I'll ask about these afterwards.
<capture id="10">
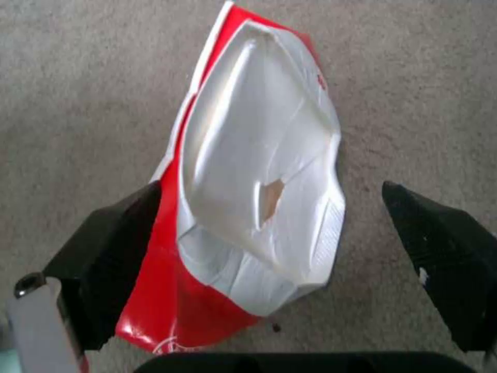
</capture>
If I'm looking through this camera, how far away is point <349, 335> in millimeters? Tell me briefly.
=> Somewhere near 130 mm.
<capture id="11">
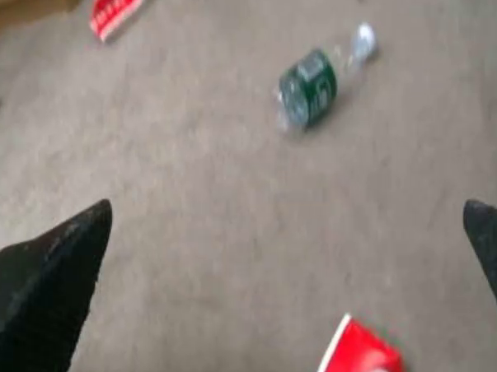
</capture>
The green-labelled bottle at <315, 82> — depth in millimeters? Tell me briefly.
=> I'd say 530 mm.
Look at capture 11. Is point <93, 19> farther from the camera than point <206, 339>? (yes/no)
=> Yes
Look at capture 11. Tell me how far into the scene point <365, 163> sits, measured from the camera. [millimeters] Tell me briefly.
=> 502 mm, roughly.
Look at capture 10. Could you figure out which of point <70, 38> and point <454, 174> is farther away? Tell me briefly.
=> Point <70, 38> is further.
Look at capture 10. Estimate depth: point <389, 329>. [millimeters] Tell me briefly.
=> Somewhere near 127 mm.
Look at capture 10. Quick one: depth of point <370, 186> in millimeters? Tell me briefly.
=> 151 mm, roughly.
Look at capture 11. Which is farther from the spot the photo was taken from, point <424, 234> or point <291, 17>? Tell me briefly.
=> Point <291, 17>, it's more distant.
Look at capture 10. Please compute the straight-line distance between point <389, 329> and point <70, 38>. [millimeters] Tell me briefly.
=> It comes to 269 mm.
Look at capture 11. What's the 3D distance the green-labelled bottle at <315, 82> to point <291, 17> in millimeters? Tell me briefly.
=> Straight line: 232 mm.
